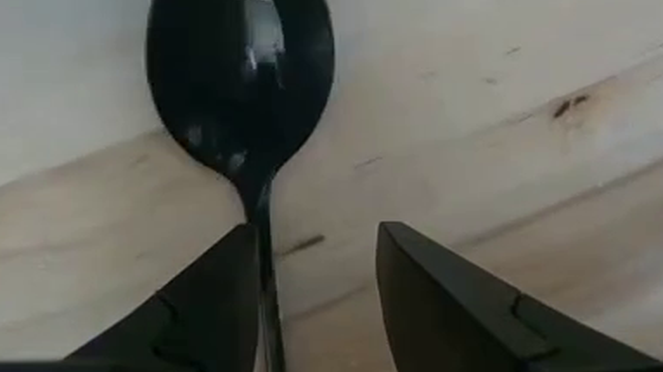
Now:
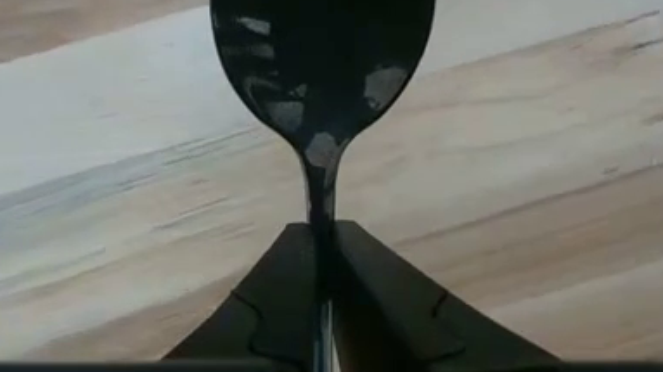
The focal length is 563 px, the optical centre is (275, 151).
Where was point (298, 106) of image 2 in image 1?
moved
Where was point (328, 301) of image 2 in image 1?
on the gripper
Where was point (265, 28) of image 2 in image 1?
moved
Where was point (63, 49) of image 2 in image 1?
out of view
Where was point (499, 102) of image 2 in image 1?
[13, 248]
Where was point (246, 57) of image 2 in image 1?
moved
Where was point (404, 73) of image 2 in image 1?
moved
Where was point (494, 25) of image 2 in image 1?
out of view
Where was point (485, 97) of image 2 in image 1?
out of view
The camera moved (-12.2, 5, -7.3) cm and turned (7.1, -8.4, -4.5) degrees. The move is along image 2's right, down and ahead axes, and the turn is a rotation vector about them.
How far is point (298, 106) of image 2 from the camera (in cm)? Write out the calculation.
Match in image 1: it moved, so can't triangulate
Depth by eye ~ 10.1 cm
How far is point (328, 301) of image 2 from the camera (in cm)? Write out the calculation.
Match in image 1: it moves with the camera, so can't triangulate
Depth by eye ~ 9.5 cm
